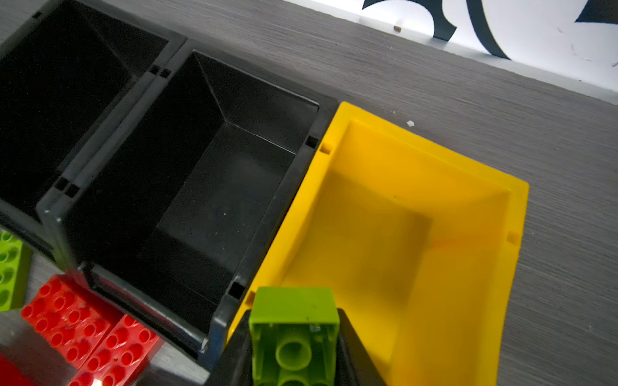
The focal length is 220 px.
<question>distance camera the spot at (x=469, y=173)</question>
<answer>13.8 cm from the camera.</answer>
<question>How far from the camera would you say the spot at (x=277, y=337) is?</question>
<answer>Maybe 7.1 cm.</answer>
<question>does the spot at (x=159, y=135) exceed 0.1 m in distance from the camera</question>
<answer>Yes</answer>
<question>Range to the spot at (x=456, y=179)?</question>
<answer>Roughly 14.8 cm.</answer>
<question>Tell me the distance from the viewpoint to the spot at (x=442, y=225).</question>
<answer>It's about 19.0 cm away.</answer>
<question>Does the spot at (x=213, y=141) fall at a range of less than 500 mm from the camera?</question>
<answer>Yes</answer>
